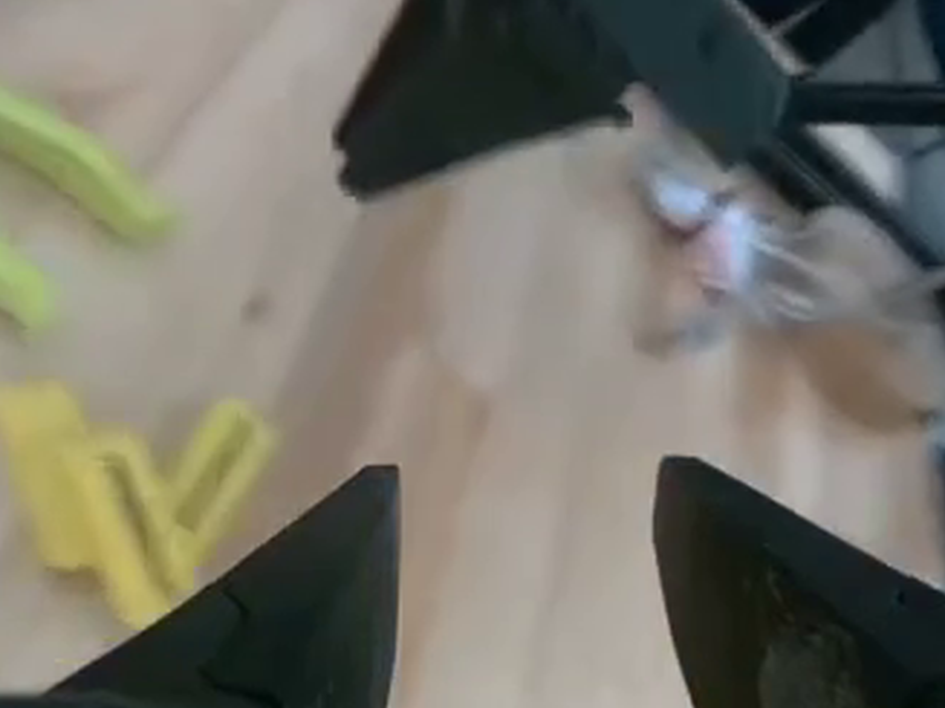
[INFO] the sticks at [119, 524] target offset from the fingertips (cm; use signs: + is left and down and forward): +9.8, +7.6, +11.6
